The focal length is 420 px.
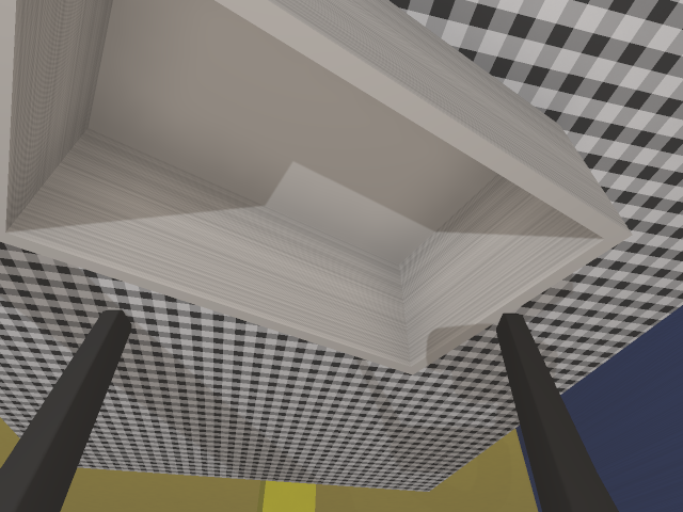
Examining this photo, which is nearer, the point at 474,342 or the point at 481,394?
the point at 474,342

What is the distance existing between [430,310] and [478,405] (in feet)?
0.92

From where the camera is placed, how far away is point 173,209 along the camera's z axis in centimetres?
21.5

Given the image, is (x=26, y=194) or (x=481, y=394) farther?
(x=481, y=394)

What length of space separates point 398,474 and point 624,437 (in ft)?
1.07

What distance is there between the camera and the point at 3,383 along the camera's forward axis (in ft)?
1.42

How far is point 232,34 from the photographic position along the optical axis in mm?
183

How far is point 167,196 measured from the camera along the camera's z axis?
21.7 centimetres

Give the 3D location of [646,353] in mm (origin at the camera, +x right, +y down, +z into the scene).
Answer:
(421, 135, 586)

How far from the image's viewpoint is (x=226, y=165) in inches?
9.18

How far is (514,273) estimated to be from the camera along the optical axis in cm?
19.8

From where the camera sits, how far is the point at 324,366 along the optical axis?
40.4cm

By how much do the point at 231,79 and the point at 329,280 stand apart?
0.382ft

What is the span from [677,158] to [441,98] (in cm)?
18.0

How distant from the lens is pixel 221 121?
213 mm

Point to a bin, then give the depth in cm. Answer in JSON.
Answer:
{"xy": [289, 168], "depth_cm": 23.4}

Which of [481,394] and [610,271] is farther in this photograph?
[481,394]

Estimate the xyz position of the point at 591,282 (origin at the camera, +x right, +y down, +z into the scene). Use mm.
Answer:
(182, 19, 309)
